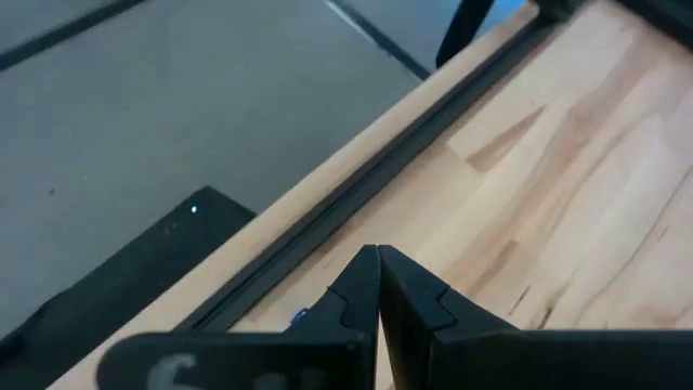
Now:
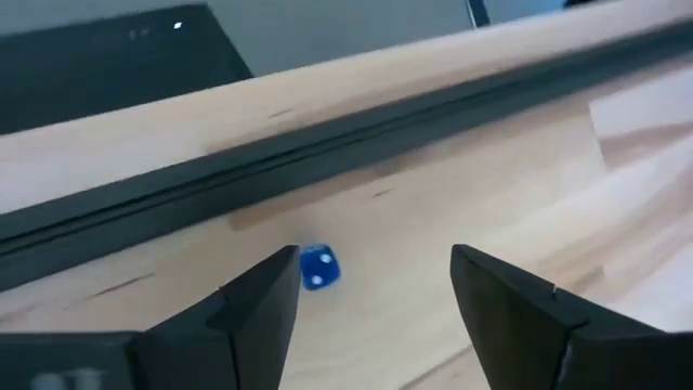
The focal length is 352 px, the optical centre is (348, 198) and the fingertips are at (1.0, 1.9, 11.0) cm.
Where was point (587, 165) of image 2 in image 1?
[467, 177]
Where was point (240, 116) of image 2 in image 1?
[233, 259]
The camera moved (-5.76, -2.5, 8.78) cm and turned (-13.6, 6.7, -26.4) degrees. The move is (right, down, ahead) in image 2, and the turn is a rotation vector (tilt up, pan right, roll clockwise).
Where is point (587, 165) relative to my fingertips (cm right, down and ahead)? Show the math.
In image 1: (467, 177)
Lens distortion: small
With the camera's turn undone = (467, 177) rotated by (13.6, -6.7, 26.4) degrees = (442, 142)
Parallax in x = 442 - 587 = -145 px
Pixels from centre = 442 - 348 = 94 px
Depth = (focal length * move right - pixels from centre * move ahead) / parallax = (352 * (-5.76) - 94 * 8.78) / (-145) = (-2027.52 - 825.32) / (-145) = -2852.84 / (-145) = 19.7 cm
Right of the camera = (x - centre x) * depth / focal length = (587 - 348) * 19.7 / 352 = 13.4 cm
Down from the camera = (y - centre y) * depth / focal length = (165 - 198) * 19.7 / 352 = -1.8 cm
Offset = (right, down, depth) - fingertips = (13.4, -1.8, 19.7) - (1.0, 1.9, 11.0) = (12.4, -3.7, 8.7) cm
Between the fingers? no
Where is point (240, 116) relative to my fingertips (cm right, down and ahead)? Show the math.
In image 1: (233, 259)
Lens distortion: small
With the camera's turn undone = (233, 259) rotated by (13.6, -6.7, 26.4) degrees = (189, 108)
Parallax in x = 189 - 240 = -51 px
Pixels from centre = 189 - 348 = -159 px
Depth = (focal length * move right - pixels from centre * move ahead) / parallax = (352 * (-5.76) - (-159) * 8.78) / (-51) = (-2027.52 - (-1396.02)) / (-51) = -631.5 / (-51) = 12.4 cm
Right of the camera = (x - centre x) * depth / focal length = (240 - 348) * 12.4 / 352 = -3.8 cm
Down from the camera = (y - centre y) * depth / focal length = (116 - 198) * 12.4 / 352 = -2.9 cm
Offset = (right, down, depth) - fingertips = (-3.8, -2.9, 12.4) - (1.0, 1.9, 11.0) = (-4.8, -4.8, 1.4) cm
Between the fingers? no
